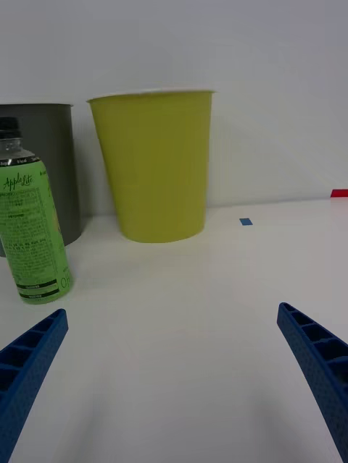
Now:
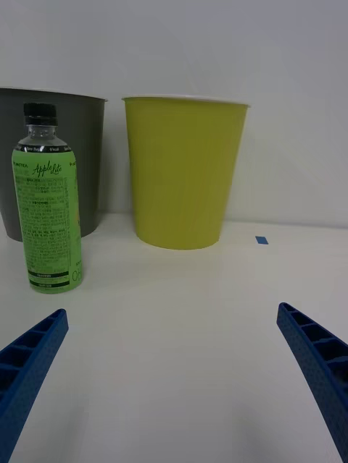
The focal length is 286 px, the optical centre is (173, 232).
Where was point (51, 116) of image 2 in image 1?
[14, 128]
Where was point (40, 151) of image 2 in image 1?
[8, 165]
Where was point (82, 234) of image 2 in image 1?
[66, 241]
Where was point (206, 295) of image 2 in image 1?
[195, 282]
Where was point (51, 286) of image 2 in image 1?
[41, 296]
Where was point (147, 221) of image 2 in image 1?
[130, 219]
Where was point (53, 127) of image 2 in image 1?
[18, 139]
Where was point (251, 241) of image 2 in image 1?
[236, 224]
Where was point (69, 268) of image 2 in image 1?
[56, 276]
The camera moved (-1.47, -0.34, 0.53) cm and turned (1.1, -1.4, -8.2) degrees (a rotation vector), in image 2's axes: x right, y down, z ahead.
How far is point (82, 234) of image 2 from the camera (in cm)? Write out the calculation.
Match in image 1: (66, 241)
Lens distortion: small
With the camera's turn undone = (66, 241) rotated by (-1.1, 1.4, 8.2) degrees = (73, 232)
Shift in x = 73 - 82 = -9 px, too small to triangulate
Estimated depth ≈ 49.6 cm
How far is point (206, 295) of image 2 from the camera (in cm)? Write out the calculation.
Match in image 1: (195, 282)
Lens distortion: small
With the camera's turn undone = (195, 282) rotated by (-1.1, 1.4, 8.2) degrees = (194, 291)
Shift in x = 194 - 206 = -12 px
Pixels from centre = 194 - 173 = 21 px
Depth = (focal length × move right - pixels from centre × move ahead) / shift = (286 × (-1.47) - 21 × 0.53) / (-12) = (-420.42 - 11.13) / (-12) = -431.55 / (-12) = 36.0 cm
